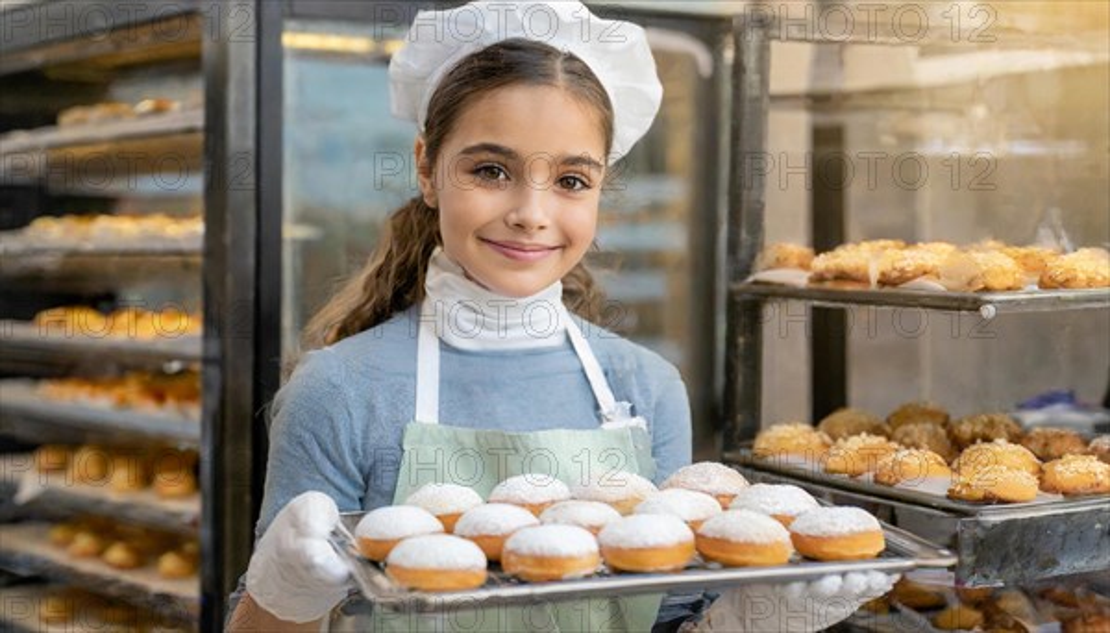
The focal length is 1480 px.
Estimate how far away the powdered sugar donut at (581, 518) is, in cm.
178.6
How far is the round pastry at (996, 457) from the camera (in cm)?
254.9
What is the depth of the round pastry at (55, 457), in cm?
404.7
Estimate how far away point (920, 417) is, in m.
2.902
